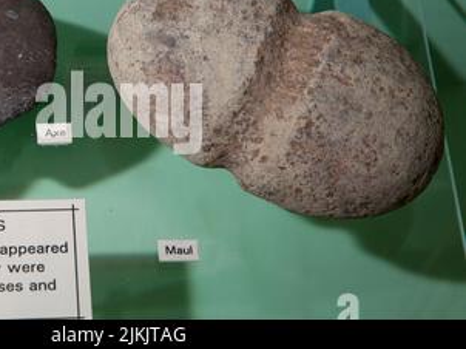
Pixel x=30, y=45 is at a depth of 0.676 meters.
The camera is separated from the label reading "maul" by 0.702 meters.
In this image, the depth of pixel x=148, y=64 is roughly 0.638 meters.
The label reading "maul" at x=178, y=250 and pixel x=108, y=266 sit about 0.039 meters from each other.
The camera depth at pixel x=70, y=161 is 0.720 meters.
The z-distance from the camera to pixel x=108, y=266 is 0.688 meters.
